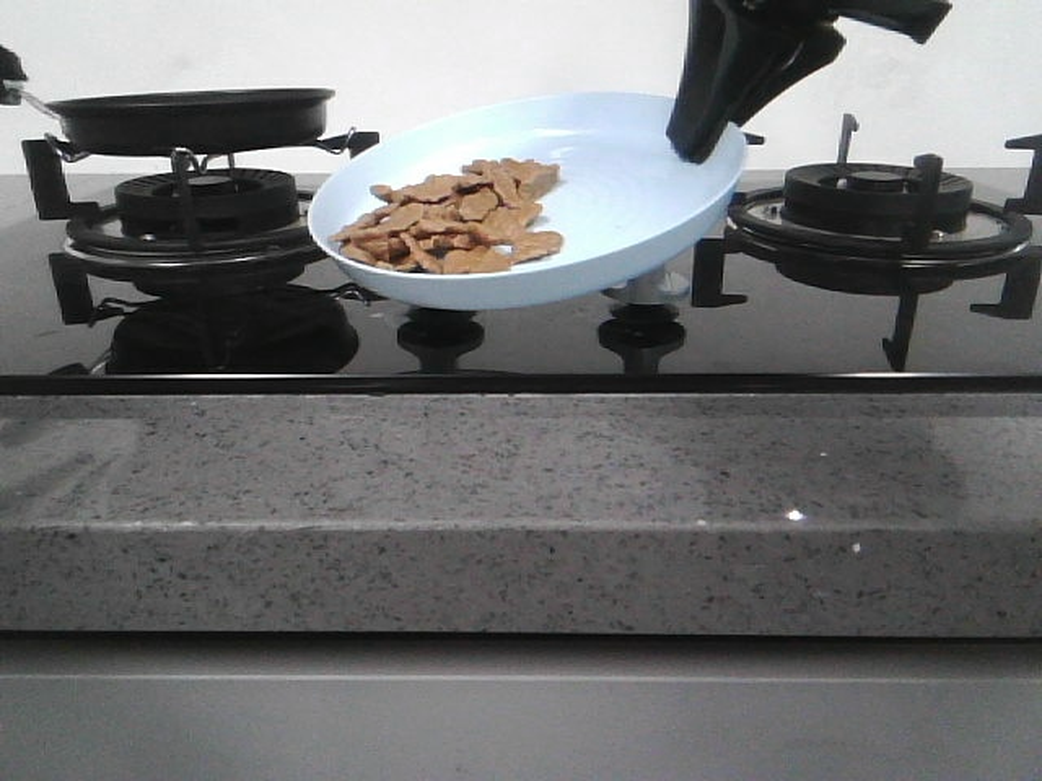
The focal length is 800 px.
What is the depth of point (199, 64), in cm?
75.9
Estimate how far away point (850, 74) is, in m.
0.750
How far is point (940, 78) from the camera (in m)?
0.753
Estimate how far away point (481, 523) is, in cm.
23.4
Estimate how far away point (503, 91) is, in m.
0.760
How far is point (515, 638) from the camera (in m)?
0.286
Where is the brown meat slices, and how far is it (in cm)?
(482, 218), 33.0 cm
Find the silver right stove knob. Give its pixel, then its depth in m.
(648, 288), 0.346 m
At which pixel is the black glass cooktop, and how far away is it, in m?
(785, 296), 0.828 m
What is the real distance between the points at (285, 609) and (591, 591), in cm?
9.4
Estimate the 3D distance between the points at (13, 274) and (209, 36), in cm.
33.1
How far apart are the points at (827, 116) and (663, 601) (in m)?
0.662
